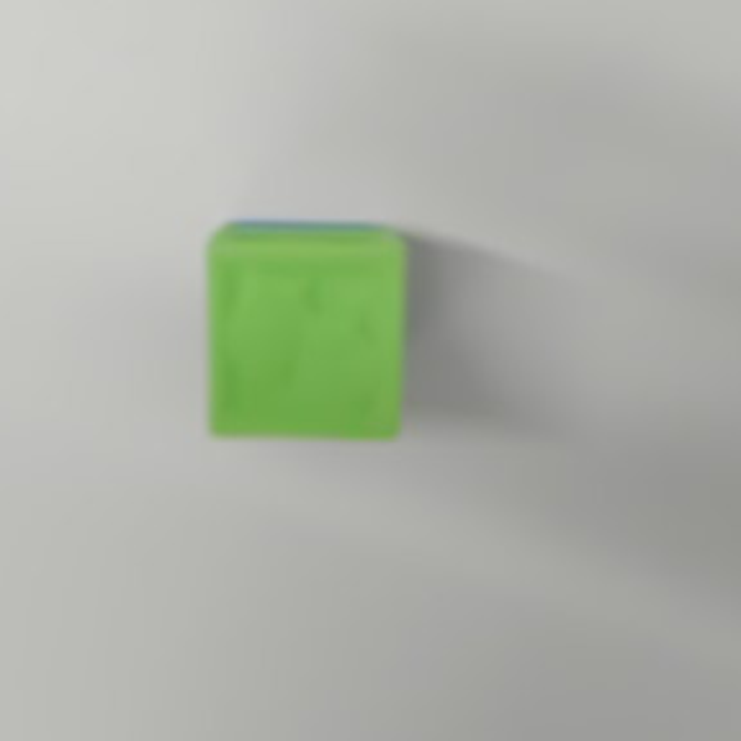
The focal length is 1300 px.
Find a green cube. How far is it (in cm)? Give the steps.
Pixel: (307, 299)
Endpoints: (212, 330), (402, 330)
Apparent size = 402 - 212 = 190 px
Physical size ≈ 5.2 cm
Distance = focal length * physical size / apparent size = 1300 * 5.2 / 190 = 35.6 cm
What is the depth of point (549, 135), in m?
0.440
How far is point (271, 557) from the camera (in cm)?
48.3
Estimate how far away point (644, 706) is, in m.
0.499
